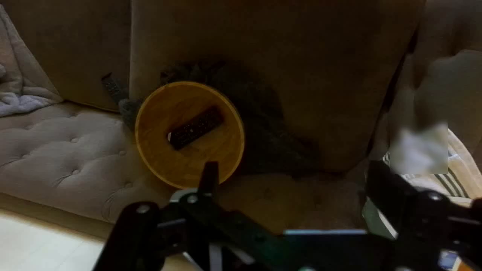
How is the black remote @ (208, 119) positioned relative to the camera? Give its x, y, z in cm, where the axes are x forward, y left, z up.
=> (76.4, 9.4, 4.8)
